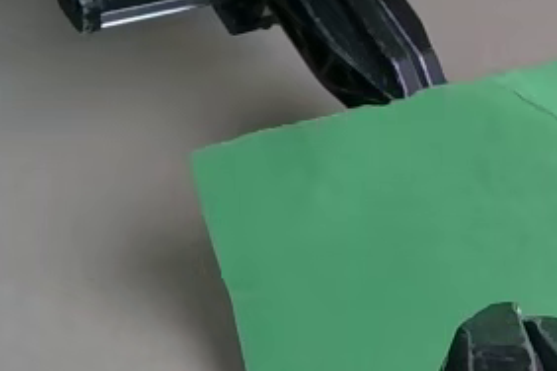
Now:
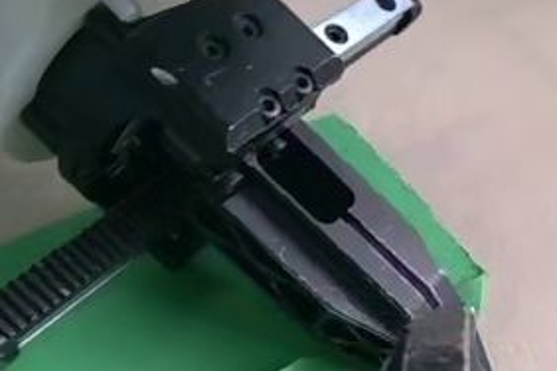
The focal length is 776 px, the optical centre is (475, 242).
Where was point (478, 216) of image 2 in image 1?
out of view
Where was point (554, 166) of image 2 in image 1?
out of view
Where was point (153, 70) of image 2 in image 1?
moved
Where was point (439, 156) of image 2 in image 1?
out of view
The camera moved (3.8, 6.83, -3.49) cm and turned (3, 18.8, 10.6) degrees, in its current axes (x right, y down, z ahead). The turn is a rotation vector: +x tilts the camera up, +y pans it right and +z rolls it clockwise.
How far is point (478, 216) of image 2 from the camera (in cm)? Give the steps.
Match in image 1: out of view, so can't triangulate
Depth ≈ 22.4 cm
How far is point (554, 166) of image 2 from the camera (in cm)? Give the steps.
Match in image 1: out of view, so can't triangulate
Depth ≈ 24.2 cm
